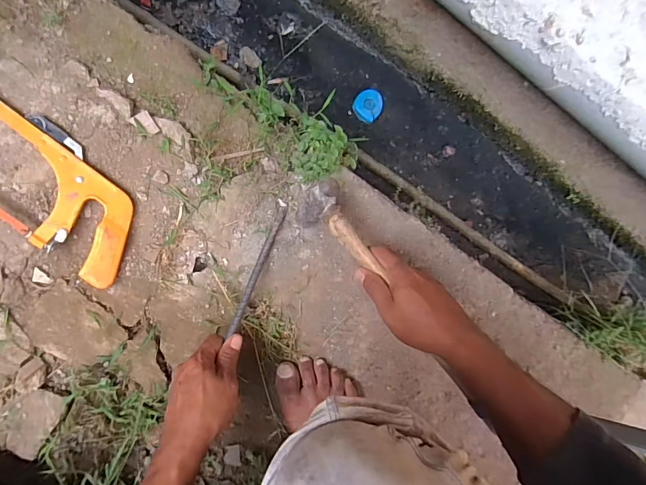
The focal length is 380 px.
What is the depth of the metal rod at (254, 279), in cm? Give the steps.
Edges: (284, 206), (228, 337)
Physical size: about 19.1 cm
Size in the image = sqrt((284 - 228)^2 + (337 - 206)^2) = 142 px
Depth = focal length * physical size / size in the image = 380 * 19.1 / 142 = 51.1 cm
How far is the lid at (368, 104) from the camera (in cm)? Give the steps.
Edges: (368, 89), (368, 124)
Physical size: about 6.5 cm
Size in the image = 124 - 89 = 35 px
Depth = focal length * physical size / size in the image = 380 * 6.5 / 35 = 70.6 cm
